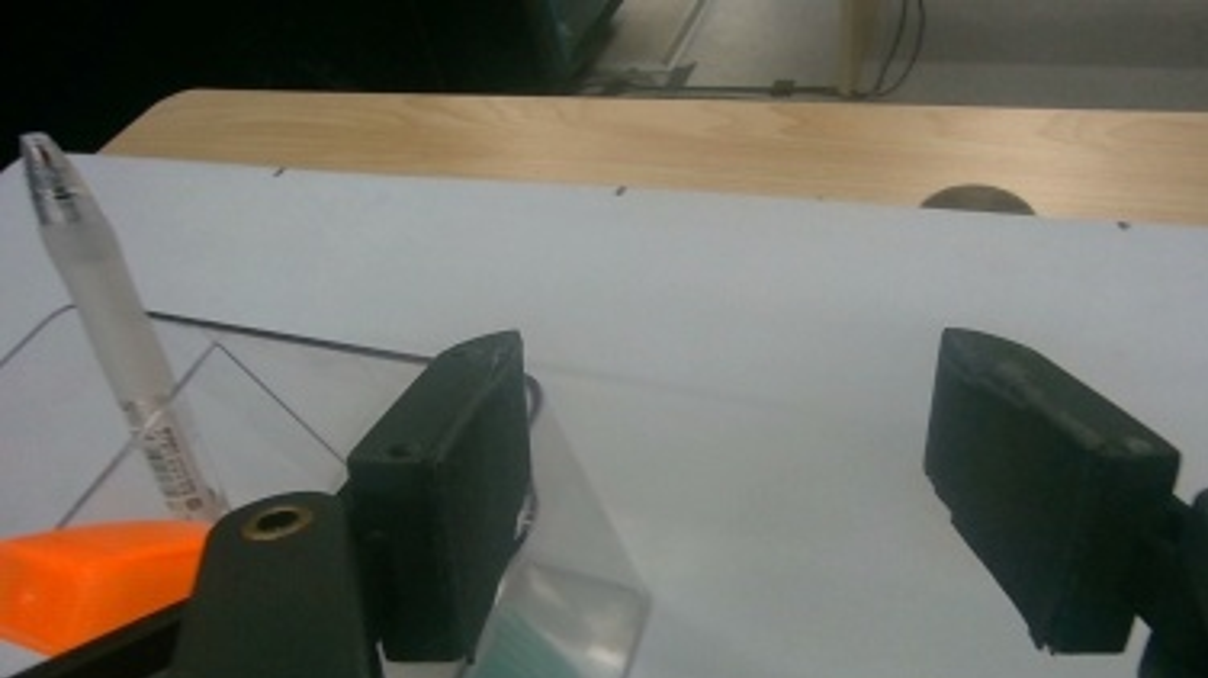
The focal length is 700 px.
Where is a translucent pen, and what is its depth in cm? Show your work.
Pixel: (81, 249)
Opposite edges: (92, 340), (144, 315)
Size in pixels = sqrt((144 - 92)^2 + (340 - 315)^2) = 58 px
True size ≈ 1.1 cm
Depth = focal length * true size / size in pixels = 700 * 1.1 / 58 = 13.3 cm
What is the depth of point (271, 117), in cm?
45.3
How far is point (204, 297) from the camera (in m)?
0.320
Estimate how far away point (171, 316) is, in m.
0.317
